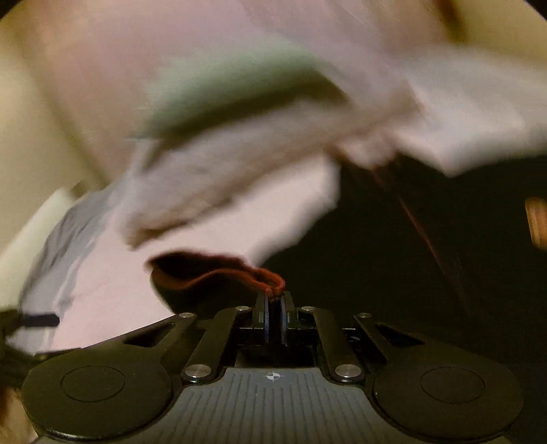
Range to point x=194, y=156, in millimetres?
441 millimetres
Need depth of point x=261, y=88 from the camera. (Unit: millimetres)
396 millimetres
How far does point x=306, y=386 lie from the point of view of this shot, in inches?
2.1 inches
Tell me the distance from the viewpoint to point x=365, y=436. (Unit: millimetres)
35 millimetres
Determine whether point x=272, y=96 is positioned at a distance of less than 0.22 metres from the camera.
nope
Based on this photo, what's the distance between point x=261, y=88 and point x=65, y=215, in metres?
0.988 metres
